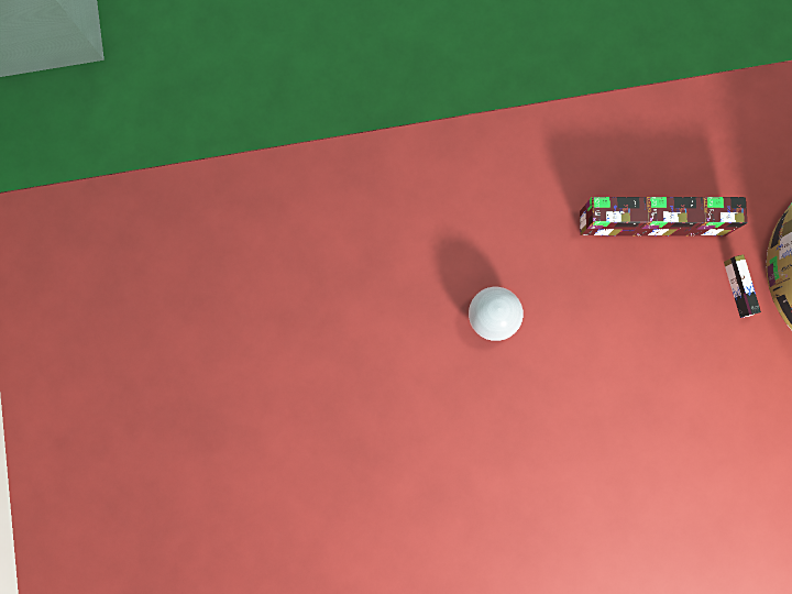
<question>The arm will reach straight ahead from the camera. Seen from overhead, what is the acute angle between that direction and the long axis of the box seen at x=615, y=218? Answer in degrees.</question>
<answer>89°.</answer>
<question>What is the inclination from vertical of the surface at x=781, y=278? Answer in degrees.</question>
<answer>8°.</answer>
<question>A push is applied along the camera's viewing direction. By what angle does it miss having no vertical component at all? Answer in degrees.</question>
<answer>80°.</answer>
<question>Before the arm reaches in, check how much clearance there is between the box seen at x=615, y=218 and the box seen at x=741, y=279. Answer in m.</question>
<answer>0.028 m.</answer>
